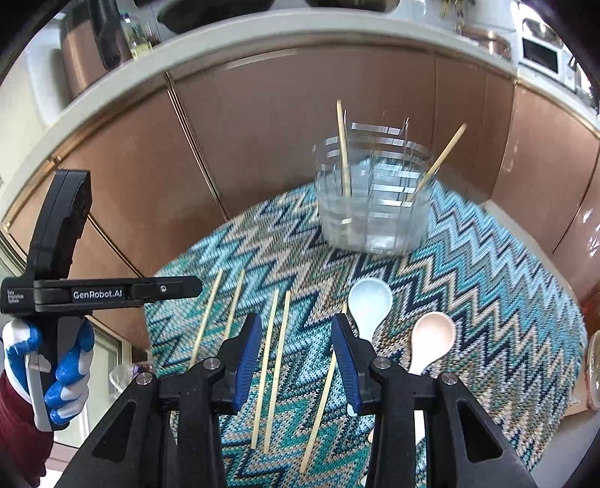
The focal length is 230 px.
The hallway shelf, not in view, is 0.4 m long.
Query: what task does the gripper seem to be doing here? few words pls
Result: Picking up utensils from the table
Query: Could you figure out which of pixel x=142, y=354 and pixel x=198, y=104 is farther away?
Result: pixel x=142, y=354
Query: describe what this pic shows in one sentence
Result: A black gripper with blue-tipped fingers reaches over a zigzag-patterned cloth with chopsticks, spoons and a clear container on it, while a gloved hand holds another device at the left.
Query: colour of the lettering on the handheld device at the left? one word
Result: White
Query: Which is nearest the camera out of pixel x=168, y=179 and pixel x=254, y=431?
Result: pixel x=254, y=431
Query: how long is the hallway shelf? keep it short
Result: 0.4 m
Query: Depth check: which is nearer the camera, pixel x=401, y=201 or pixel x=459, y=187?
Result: pixel x=401, y=201
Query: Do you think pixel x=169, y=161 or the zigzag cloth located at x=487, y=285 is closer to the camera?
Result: the zigzag cloth located at x=487, y=285
